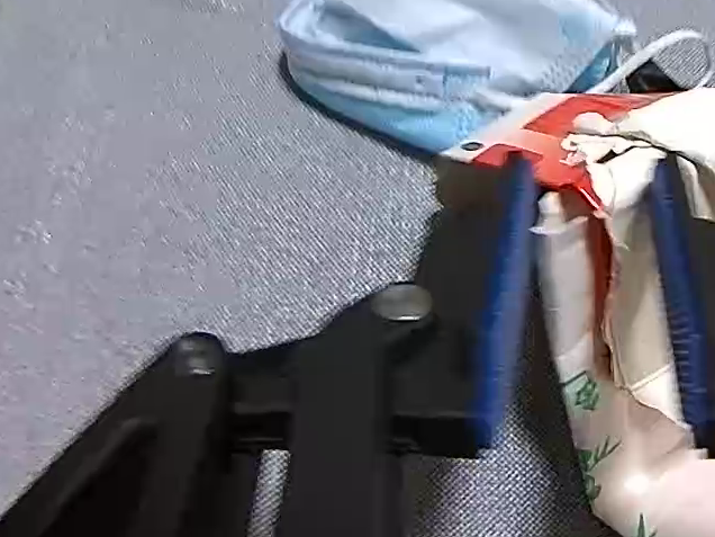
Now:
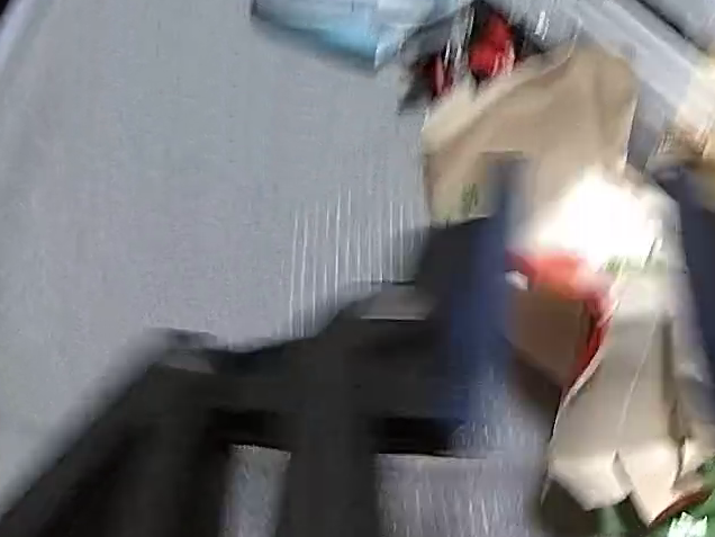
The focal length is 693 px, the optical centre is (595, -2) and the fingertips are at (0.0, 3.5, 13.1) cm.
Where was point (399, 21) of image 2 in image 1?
[521, 97]
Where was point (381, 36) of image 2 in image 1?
[491, 125]
